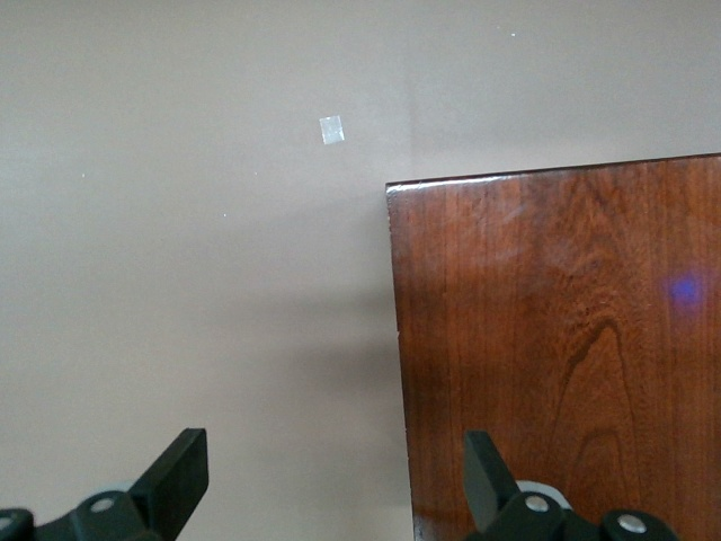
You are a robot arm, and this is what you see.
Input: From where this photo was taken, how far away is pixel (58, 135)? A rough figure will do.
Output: 53 centimeters.
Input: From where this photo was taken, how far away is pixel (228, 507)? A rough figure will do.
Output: 60 centimeters.
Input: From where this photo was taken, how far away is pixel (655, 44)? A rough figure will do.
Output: 48 centimeters.
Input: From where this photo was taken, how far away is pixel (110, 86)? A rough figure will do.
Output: 52 centimeters.
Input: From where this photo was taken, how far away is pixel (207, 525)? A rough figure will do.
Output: 61 centimeters.
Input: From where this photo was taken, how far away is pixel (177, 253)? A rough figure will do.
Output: 54 centimeters.
